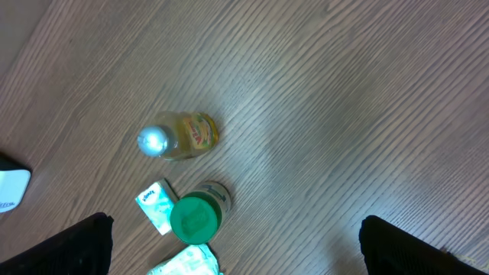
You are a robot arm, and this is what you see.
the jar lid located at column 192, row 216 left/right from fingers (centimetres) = left by 6.6
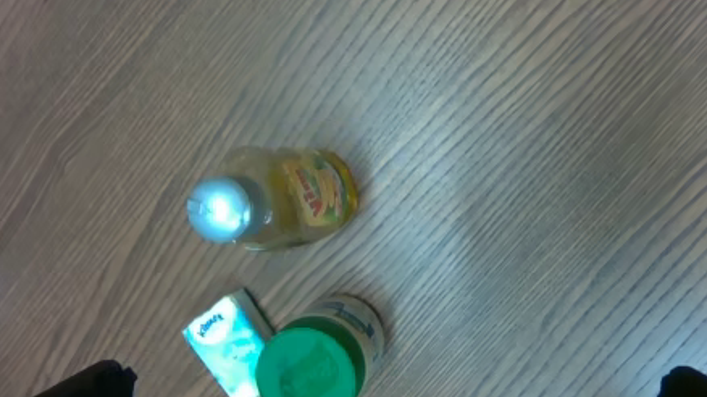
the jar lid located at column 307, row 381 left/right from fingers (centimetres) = left by 6.4
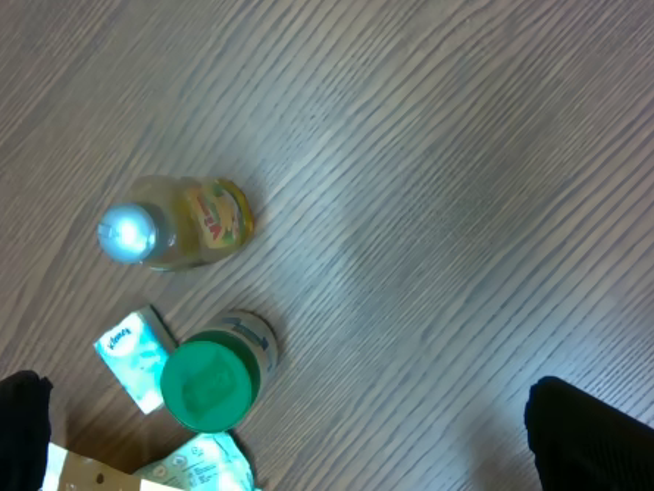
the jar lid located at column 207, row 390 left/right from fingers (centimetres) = left by 6.4
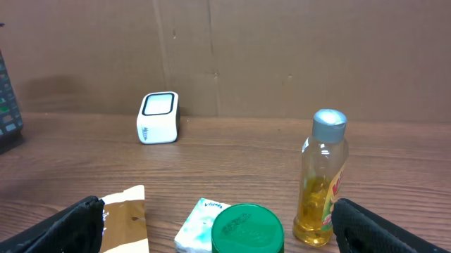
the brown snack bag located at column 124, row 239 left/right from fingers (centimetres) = left by 9.9
